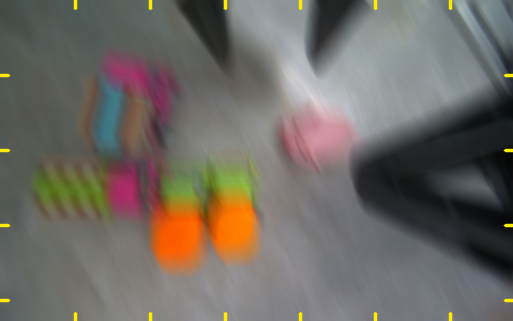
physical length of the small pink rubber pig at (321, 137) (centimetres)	4.6
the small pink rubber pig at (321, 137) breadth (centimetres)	3.1
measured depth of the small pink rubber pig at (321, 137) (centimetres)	11.5
